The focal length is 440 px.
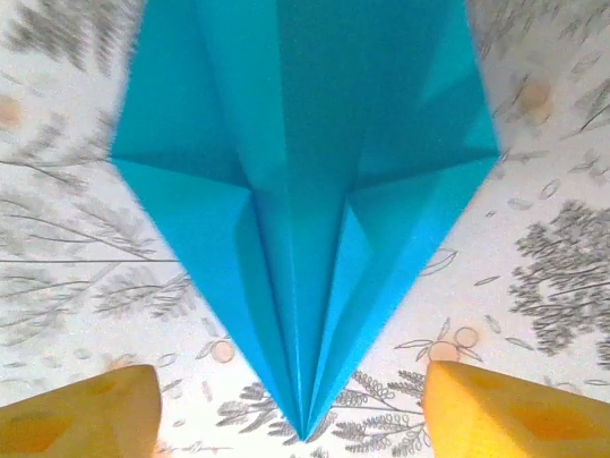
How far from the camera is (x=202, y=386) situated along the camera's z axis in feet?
0.619

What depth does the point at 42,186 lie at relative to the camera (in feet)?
0.642

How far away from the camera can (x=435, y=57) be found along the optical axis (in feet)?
0.537

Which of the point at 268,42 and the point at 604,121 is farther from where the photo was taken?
the point at 604,121

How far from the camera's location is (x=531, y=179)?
173 mm

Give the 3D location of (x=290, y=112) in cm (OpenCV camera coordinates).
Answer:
(-0.5, -4.0, 15.2)

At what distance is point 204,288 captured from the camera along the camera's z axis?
0.546ft

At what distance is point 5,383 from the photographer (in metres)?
0.199

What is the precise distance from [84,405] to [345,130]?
4.91 inches

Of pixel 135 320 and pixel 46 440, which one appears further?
pixel 135 320

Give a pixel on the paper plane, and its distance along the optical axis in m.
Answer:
(301,171), 0.159 m

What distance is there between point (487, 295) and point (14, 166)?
214 millimetres

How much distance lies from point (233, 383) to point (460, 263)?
105mm

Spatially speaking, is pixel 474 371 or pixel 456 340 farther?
pixel 456 340

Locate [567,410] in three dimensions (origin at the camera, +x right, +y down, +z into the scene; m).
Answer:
(0.042, 0.029, 0.072)

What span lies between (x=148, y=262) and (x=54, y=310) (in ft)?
0.166

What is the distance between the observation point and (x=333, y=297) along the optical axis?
0.162 m

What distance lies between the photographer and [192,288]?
0.189 m
